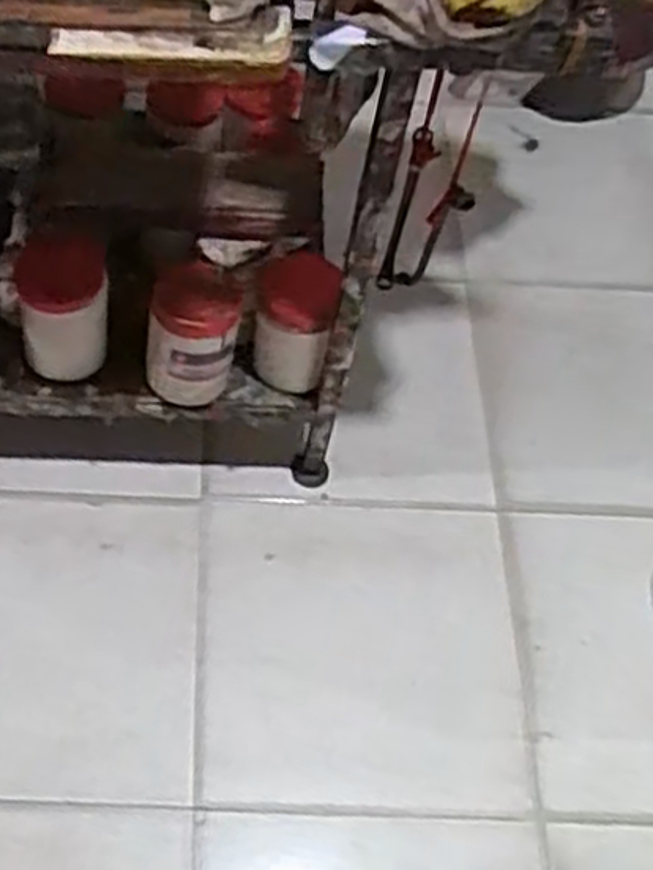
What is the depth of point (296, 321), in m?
1.229
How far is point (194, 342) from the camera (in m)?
1.208
